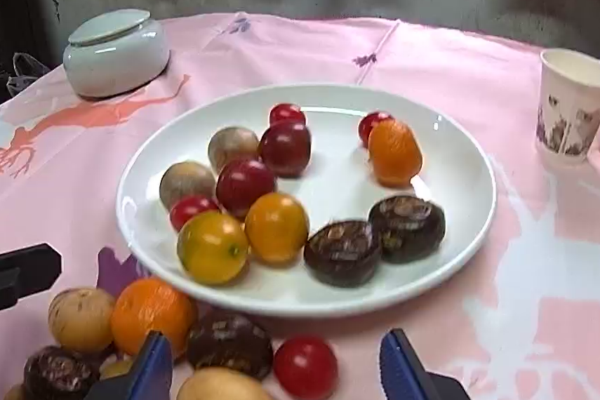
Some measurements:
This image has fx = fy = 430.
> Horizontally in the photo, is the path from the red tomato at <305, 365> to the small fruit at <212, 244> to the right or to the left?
left
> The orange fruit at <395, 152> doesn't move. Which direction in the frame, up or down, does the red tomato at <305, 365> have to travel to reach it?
up
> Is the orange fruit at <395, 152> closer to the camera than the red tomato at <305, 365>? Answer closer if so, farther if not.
farther
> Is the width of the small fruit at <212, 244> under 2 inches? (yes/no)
yes
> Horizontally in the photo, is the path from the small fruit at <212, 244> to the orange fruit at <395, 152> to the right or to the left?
right
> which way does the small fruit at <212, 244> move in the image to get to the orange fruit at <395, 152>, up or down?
up
